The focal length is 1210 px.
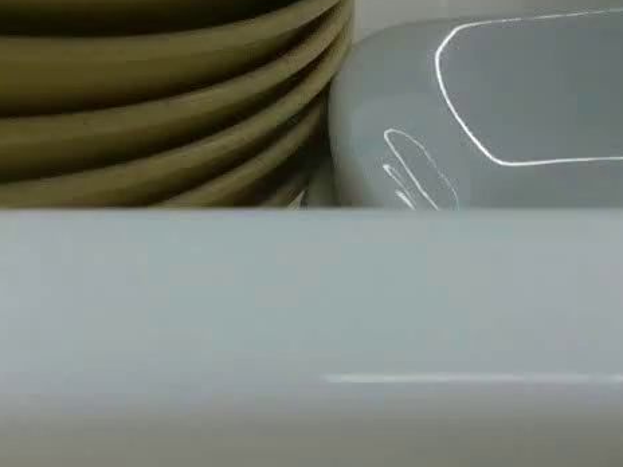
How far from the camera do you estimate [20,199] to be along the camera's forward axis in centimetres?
18.9

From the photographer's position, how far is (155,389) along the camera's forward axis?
0.110 m

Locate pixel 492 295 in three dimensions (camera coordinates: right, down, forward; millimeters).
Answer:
(18, 6, 123)

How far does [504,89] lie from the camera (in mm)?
257

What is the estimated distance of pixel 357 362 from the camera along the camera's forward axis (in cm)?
11.4

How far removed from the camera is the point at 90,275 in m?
0.119

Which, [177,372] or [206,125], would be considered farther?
[206,125]

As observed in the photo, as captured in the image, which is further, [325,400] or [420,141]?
[420,141]

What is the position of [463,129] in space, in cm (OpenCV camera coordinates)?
(3.0, -2.0, 24.3)

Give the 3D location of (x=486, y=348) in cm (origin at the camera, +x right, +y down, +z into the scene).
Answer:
(1.7, 1.1, 11.8)

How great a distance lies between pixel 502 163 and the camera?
245 millimetres

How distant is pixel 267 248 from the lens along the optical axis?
12.4cm

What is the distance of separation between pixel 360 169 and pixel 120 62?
50 mm

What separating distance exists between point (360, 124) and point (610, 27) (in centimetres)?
8.1

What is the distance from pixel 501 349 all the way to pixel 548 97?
15.4 cm

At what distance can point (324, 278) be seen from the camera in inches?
4.80

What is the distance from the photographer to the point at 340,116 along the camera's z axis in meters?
0.225

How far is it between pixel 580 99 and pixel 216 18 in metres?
0.096

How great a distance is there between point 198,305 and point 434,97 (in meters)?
0.133

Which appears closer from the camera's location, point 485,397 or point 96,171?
point 485,397
